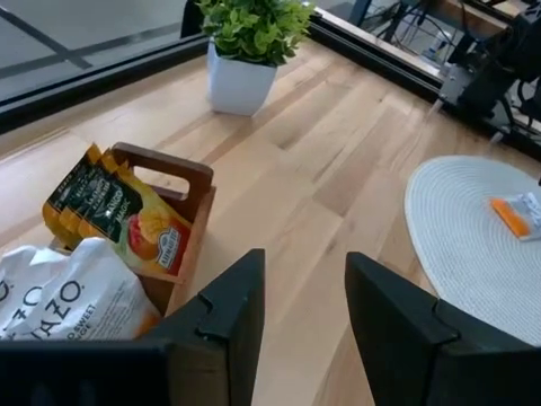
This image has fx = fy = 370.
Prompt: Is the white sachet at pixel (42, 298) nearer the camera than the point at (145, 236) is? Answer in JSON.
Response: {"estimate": true}

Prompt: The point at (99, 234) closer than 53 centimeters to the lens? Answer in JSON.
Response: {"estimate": true}

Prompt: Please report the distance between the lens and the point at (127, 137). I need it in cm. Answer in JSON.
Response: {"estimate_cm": 35.1}

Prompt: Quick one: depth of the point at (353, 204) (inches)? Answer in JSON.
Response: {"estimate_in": 14.7}

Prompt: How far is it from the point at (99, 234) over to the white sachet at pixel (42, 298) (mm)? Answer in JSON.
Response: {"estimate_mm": 59}

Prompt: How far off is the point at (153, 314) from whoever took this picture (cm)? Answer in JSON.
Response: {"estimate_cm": 21.4}

